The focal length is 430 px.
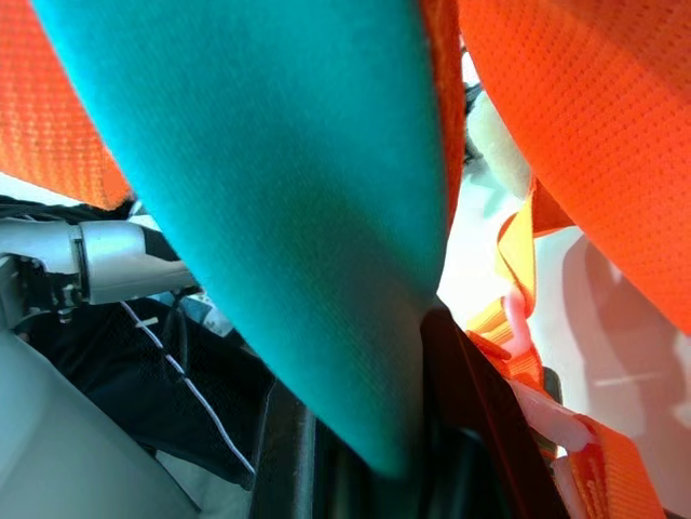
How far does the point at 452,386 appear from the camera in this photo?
64mm

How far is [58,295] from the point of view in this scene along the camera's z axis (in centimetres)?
28.9

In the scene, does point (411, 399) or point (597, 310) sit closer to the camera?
point (411, 399)

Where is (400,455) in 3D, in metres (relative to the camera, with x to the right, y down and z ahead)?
(0.009, 0.028, 0.060)

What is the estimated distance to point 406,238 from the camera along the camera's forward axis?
6.2 centimetres

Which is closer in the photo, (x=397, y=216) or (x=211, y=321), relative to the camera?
(x=397, y=216)

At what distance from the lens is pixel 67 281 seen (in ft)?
0.960

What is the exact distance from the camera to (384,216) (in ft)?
0.196

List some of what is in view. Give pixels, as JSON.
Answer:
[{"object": "teal strap", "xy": [323, 217]}]

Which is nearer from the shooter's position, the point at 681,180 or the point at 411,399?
the point at 411,399

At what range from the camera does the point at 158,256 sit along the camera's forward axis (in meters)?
0.336

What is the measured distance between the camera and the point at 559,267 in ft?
0.860

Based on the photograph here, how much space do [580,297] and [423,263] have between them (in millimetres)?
217

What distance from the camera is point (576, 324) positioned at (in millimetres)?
238

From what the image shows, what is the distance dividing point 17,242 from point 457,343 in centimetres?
30.7

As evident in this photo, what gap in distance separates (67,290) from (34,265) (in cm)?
2.7

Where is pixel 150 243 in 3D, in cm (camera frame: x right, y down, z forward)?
(-14.8, -1.2, 33.3)
